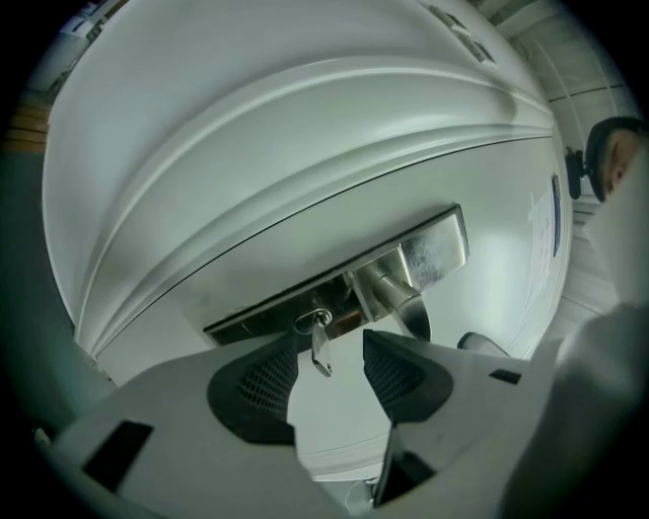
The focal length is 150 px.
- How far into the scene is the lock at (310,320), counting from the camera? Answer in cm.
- 13 cm
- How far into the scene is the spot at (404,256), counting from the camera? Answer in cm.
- 13 cm
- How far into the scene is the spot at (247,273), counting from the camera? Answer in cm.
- 13 cm
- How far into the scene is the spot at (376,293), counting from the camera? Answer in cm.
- 13 cm
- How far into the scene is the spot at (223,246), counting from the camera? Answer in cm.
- 12 cm
